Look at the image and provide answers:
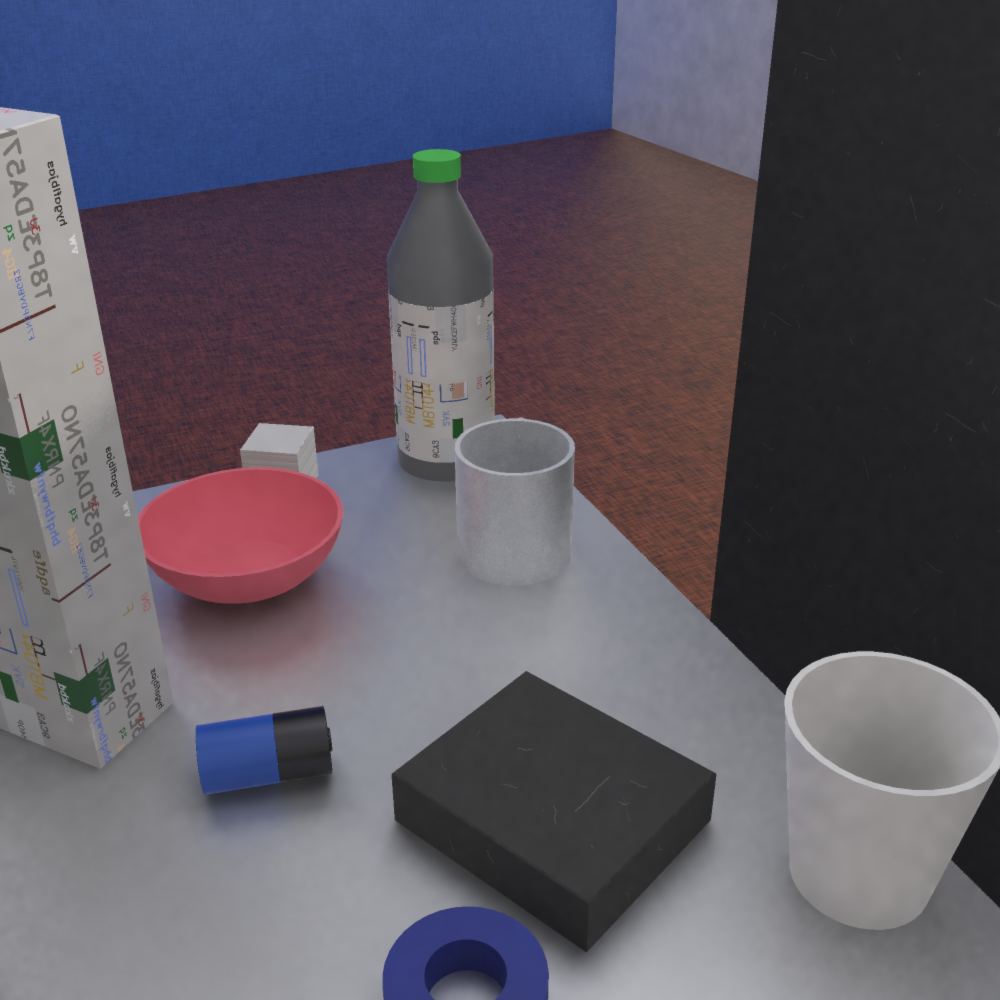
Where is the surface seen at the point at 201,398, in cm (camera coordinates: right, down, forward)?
(-59.1, -20.1, 230.8)

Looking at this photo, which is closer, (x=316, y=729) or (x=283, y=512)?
(x=316, y=729)

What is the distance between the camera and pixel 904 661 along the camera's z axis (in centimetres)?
50.0

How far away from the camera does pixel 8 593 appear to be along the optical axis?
0.535 metres

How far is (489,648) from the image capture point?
0.653 m

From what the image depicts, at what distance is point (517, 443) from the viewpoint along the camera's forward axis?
73.3 cm

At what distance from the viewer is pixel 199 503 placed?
0.737m

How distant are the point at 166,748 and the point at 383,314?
7.115 ft

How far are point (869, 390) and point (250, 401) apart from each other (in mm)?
1640

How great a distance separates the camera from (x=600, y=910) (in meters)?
0.476

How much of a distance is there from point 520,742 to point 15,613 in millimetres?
242

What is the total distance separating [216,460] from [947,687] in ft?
5.744

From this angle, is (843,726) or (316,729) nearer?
(843,726)

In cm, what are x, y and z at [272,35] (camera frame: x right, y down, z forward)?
(-67.1, -137.0, 343.8)

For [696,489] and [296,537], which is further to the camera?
[696,489]

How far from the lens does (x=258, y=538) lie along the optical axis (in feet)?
2.434

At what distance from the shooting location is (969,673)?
2.674 ft

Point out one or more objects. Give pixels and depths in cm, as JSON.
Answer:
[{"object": "cup", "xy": [892, 741], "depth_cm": 51.5}, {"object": "mug", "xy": [514, 507], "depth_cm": 67.7}]
